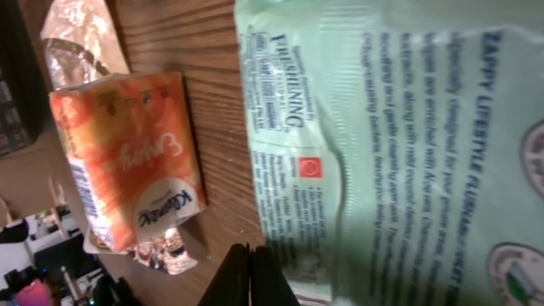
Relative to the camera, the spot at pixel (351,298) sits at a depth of 3 in.
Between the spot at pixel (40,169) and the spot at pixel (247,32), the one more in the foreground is the spot at pixel (247,32).
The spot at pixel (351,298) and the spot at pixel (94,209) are 4 in apart.
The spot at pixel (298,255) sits 4 in from the camera.
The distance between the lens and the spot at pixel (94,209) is 5 in.
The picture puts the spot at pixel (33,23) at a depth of 15 in.
